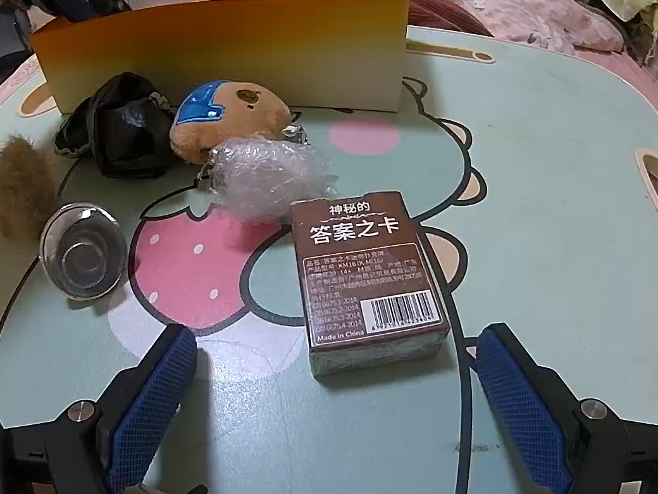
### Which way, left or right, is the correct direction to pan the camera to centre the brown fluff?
left

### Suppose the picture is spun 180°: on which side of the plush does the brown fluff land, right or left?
right

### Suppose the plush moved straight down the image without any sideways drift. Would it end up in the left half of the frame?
yes

